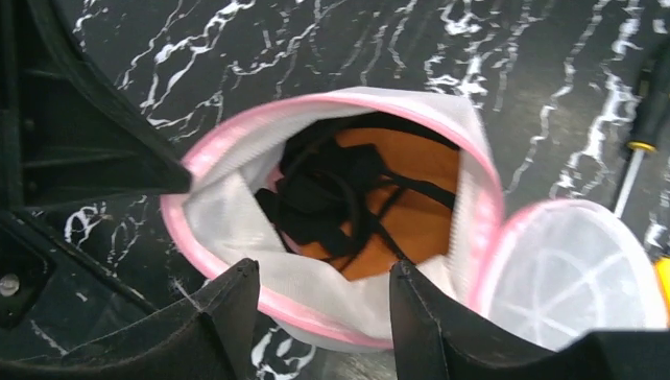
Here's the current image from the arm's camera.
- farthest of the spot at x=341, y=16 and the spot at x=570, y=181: The spot at x=341, y=16
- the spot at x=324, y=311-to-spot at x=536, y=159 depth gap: 7.1 cm
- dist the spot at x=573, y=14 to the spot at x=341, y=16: 17.9 cm
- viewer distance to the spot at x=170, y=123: 39.6 cm
